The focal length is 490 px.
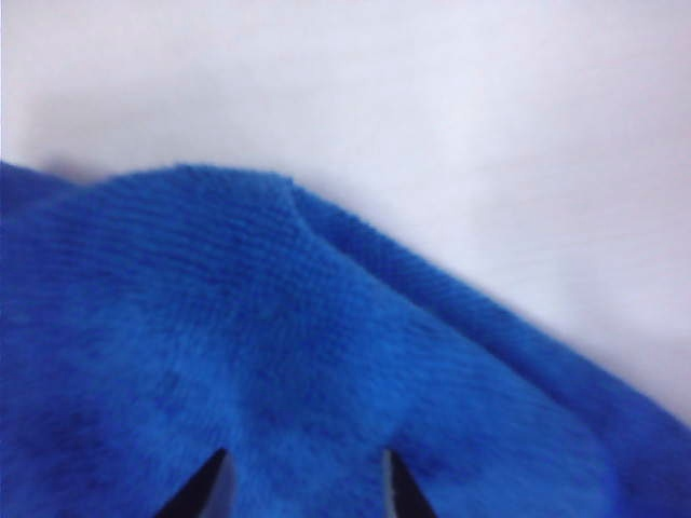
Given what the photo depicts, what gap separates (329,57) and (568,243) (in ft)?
0.25

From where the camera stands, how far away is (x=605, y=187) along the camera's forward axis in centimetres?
12.8

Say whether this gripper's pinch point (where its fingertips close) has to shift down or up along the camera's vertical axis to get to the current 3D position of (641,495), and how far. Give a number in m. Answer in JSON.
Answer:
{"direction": "down", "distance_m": 0.025}

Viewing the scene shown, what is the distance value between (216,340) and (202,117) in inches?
2.08

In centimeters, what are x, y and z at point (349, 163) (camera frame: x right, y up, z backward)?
(-0.1, 2.4, -12.1)

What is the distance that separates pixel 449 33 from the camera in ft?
0.38

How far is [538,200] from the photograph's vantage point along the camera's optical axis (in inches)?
5.01

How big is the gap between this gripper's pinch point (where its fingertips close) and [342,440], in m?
0.02

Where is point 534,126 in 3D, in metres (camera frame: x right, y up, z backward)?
(0.045, 0.033, -0.123)

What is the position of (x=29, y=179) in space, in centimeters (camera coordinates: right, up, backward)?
(-7.5, 1.9, -11.3)

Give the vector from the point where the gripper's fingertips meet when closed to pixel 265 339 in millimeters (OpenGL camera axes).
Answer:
(-12, 20, -19)

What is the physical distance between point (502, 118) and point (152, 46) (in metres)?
0.08

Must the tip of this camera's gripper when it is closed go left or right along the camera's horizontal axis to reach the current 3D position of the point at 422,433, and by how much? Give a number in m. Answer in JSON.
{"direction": "right", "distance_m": 0.025}

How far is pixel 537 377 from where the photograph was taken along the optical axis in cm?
12.8

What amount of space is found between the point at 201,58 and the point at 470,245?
80 mm

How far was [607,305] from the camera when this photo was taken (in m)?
0.14

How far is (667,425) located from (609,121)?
0.08m

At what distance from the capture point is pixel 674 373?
0.14 meters

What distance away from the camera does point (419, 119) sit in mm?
121

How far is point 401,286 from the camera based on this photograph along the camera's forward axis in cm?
12.6

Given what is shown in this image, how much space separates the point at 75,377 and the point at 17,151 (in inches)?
2.15

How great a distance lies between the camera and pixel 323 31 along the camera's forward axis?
0.12 m
